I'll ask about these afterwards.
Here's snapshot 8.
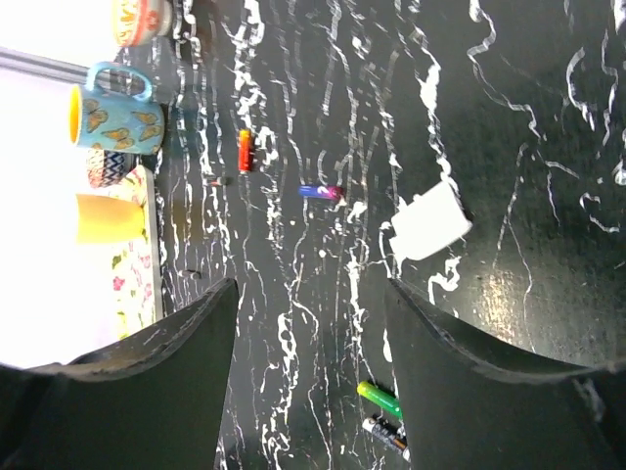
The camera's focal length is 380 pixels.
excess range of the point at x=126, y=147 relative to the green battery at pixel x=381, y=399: 28.9 centimetres
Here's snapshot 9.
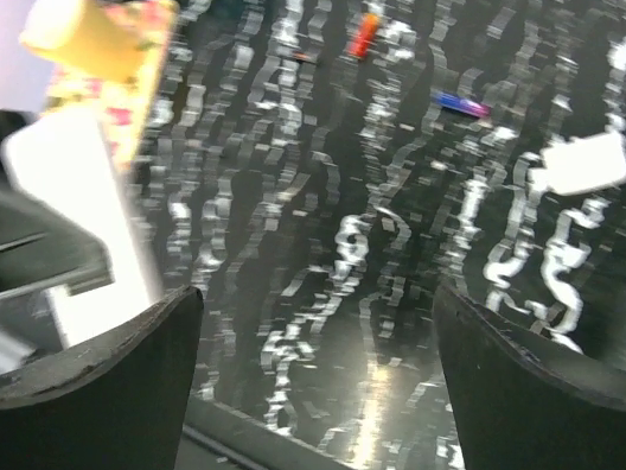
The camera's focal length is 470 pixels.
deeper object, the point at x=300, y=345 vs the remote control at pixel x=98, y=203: The point at x=300, y=345
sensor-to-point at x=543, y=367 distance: 8.2 centimetres
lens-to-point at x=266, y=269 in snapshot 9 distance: 45.0 centimetres
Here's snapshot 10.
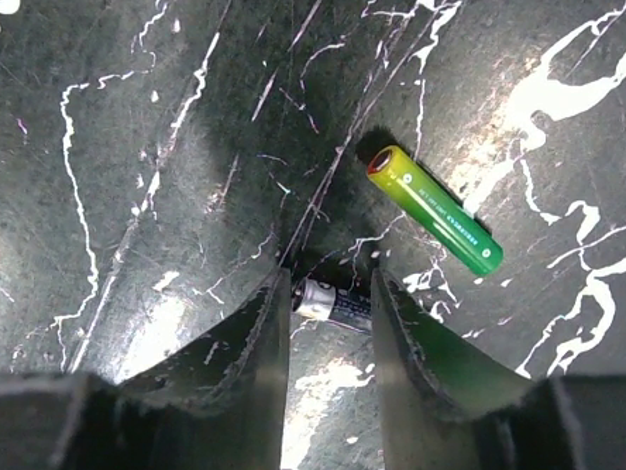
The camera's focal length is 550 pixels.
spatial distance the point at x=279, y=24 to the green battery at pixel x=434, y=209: 5.6 centimetres
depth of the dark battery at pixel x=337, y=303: 15.6 centimetres
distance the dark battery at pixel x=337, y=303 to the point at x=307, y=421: 5.2 centimetres
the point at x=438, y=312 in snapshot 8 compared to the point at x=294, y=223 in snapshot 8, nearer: The point at x=438, y=312 in snapshot 8
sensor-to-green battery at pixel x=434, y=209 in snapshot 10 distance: 13.4 centimetres
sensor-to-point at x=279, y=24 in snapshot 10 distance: 11.9 centimetres
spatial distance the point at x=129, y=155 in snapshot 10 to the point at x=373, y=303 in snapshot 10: 7.0 centimetres
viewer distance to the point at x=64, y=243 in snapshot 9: 21.2 centimetres
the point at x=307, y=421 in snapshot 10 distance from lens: 18.6 centimetres
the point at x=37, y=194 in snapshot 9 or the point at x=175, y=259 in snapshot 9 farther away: The point at x=175, y=259 in snapshot 9
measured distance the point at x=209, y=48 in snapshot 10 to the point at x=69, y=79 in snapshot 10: 3.3 centimetres
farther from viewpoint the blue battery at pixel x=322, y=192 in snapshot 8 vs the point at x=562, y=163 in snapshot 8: The blue battery at pixel x=322, y=192 in snapshot 8
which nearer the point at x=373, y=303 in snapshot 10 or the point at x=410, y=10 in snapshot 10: The point at x=410, y=10 in snapshot 10
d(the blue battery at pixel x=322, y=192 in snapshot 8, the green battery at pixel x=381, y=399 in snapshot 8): 16.7 centimetres
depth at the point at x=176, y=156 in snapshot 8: 55.8 centimetres
